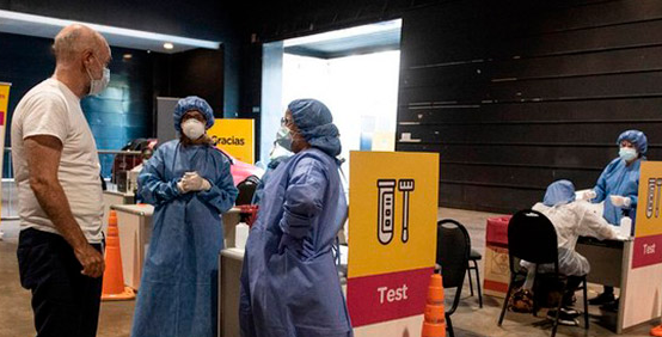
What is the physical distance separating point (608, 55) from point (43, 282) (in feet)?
29.3

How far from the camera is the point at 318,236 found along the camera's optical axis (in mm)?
2235

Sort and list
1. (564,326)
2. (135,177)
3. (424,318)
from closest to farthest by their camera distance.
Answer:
(424,318)
(564,326)
(135,177)

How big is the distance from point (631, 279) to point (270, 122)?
1244 centimetres

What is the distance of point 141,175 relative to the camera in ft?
11.1

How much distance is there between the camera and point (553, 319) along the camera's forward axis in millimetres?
4571

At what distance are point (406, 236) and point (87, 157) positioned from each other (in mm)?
1424

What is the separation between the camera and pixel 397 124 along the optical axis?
40.1 ft

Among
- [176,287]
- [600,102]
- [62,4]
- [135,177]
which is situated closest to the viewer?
[176,287]

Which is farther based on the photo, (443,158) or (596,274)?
(443,158)

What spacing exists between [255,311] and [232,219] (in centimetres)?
264

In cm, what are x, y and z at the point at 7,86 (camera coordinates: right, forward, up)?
(-397, 714, 101)

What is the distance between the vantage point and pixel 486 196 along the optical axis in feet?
35.1

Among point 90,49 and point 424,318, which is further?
point 424,318

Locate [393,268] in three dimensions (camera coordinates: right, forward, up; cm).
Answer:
(29, 268, -46)

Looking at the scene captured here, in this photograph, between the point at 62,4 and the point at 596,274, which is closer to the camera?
the point at 596,274

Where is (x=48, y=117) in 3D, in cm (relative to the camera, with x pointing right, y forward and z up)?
(-94, 194, 17)

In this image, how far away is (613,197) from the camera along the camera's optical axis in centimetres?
531

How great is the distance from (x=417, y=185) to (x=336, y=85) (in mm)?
14967

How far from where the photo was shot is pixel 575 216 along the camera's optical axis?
14.3 feet

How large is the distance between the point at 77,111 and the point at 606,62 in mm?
8683

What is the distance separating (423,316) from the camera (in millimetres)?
2854

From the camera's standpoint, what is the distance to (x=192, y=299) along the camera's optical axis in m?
3.32
